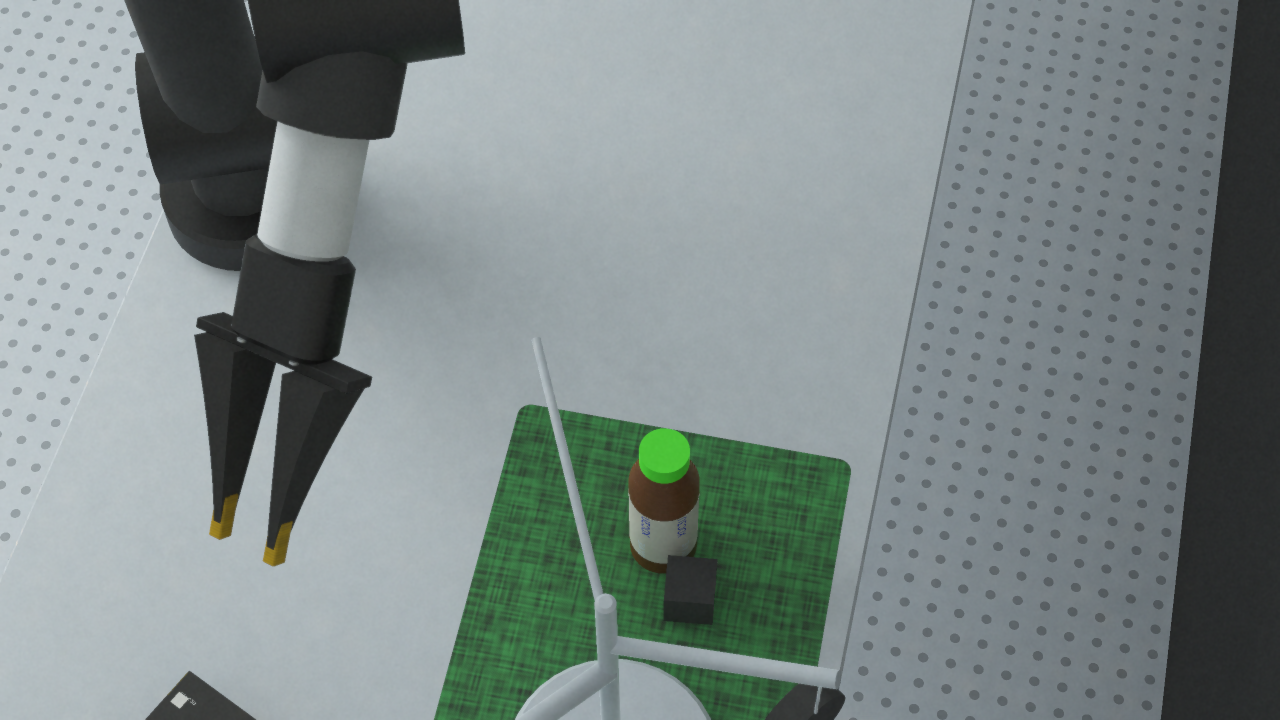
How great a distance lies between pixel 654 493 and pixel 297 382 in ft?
0.902

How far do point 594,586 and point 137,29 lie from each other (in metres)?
0.447

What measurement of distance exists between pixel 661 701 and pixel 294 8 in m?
0.500

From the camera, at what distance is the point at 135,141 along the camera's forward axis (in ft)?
7.288

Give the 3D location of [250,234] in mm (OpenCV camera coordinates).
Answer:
(-265, -85, 1376)

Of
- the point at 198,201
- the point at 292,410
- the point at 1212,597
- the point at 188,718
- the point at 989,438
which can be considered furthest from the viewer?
the point at 989,438

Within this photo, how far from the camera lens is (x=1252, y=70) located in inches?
82.73

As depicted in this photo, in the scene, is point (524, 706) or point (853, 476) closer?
point (524, 706)

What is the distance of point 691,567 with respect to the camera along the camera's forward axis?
1248mm

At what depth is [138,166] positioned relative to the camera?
7.229 ft

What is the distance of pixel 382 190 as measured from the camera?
1.438m

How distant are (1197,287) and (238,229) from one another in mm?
1130

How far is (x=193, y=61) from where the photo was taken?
1.214 meters

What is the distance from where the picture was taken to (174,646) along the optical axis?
4.121 feet

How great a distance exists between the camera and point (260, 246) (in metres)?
1.004

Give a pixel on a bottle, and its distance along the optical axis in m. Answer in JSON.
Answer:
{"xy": [663, 500], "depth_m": 1.202}

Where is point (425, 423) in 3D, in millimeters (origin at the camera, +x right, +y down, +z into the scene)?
(-142, 42, 1338)

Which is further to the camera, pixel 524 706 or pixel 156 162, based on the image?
pixel 156 162
